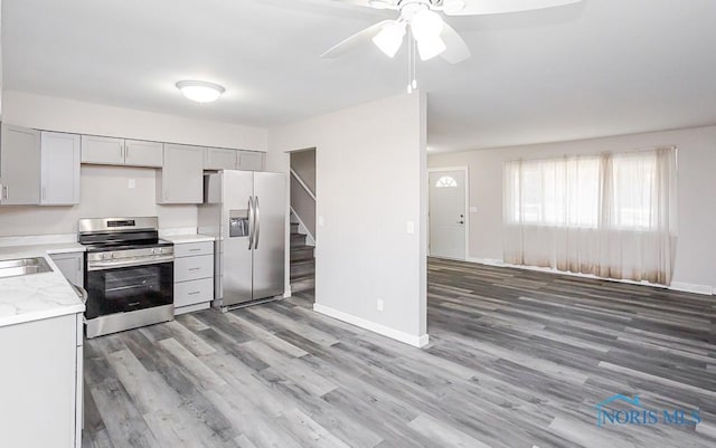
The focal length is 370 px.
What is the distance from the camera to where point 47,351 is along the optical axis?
1637 millimetres

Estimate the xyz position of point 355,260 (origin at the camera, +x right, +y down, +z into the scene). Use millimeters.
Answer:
(-32, 420, 4160)

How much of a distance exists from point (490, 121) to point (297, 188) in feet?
12.7

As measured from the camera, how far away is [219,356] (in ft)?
10.7

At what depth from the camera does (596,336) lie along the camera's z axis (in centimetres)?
378

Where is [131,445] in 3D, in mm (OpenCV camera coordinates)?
(-1295, 1266, 2090)

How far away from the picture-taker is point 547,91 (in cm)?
351

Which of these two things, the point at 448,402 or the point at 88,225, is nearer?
the point at 448,402

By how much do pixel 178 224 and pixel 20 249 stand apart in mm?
1670

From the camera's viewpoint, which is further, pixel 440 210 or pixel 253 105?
pixel 440 210

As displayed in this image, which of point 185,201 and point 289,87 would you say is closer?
point 289,87

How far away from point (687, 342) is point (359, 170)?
371 centimetres

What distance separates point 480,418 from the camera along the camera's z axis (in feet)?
7.78

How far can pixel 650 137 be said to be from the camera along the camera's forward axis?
5.73 metres

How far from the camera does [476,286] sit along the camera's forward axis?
5.90 m

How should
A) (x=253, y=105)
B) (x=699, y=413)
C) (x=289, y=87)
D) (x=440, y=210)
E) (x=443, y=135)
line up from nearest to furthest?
(x=699, y=413), (x=289, y=87), (x=253, y=105), (x=443, y=135), (x=440, y=210)

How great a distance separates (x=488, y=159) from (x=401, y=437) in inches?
258

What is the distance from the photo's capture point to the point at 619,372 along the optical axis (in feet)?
9.87

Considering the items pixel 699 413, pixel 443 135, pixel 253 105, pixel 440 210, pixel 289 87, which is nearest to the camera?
pixel 699 413

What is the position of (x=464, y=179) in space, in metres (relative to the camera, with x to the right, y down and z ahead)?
(2.35, -0.99, 8.05)

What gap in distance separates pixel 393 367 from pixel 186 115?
386cm

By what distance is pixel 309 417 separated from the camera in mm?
2371

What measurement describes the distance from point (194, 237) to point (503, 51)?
4.10 meters
